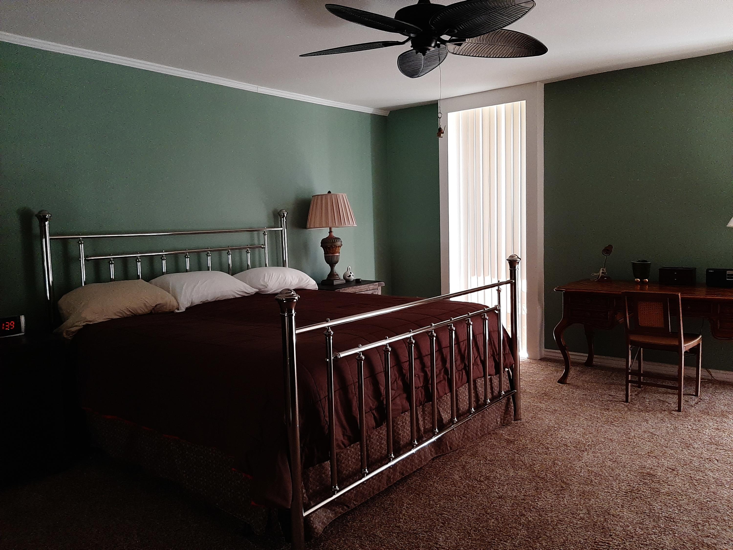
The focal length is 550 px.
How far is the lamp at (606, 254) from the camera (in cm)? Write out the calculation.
Endpoints: (605, 246), (603, 282)
True size ~ 30.3 cm
Size in pixels = sqrt((605 - 603)**2 + (282 - 246)**2) = 36 px
Distance = focal length * true size / size in pixels = 550 * 30.3 / 36 = 462.9 cm
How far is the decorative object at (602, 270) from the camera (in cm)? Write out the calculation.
Endpoints: (605, 245), (603, 281)
True size ~ 30.5 cm
Size in pixels = sqrt((605 - 603)**2 + (281 - 245)**2) = 36 px
Distance = focal length * true size / size in pixels = 550 * 30.5 / 36 = 466.0 cm
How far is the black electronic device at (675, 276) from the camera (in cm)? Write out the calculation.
Endpoints: (658, 275), (696, 276)
True size ~ 29.3 cm
Size in pixels = sqrt((696 - 658)**2 + (276 - 275)**2) = 38 px
Distance = focal length * true size / size in pixels = 550 * 29.3 / 38 = 424.1 cm
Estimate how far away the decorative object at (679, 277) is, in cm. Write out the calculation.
Endpoints: (658, 275), (696, 276)
True size ~ 29.3 cm
Size in pixels = sqrt((696 - 658)**2 + (276 - 275)**2) = 38 px
Distance = focal length * true size / size in pixels = 550 * 29.3 / 38 = 424.1 cm
